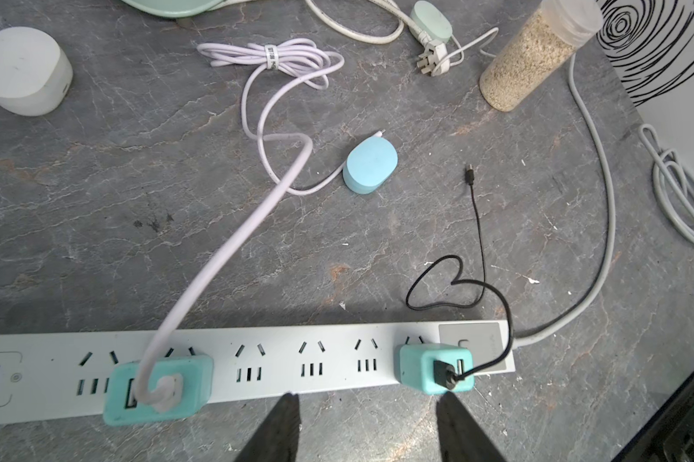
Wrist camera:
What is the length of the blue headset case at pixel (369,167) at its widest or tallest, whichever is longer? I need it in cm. 6.3 cm
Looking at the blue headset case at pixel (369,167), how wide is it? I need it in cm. 4.2 cm
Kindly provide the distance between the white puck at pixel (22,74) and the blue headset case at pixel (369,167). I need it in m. 0.262 m
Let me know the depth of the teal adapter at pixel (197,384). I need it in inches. 6.2 in
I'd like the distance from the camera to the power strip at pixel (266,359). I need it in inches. 8.1 in
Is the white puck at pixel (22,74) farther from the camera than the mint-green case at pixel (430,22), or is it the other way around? The mint-green case
